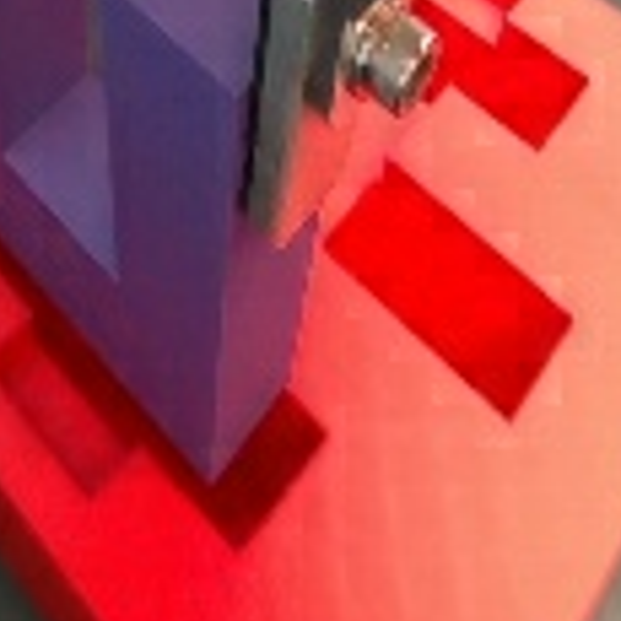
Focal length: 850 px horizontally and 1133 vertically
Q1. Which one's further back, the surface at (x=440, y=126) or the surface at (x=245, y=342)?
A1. the surface at (x=440, y=126)

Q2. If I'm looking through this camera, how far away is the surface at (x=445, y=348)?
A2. 27.5cm

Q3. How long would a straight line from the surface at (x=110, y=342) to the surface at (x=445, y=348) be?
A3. 11.6cm

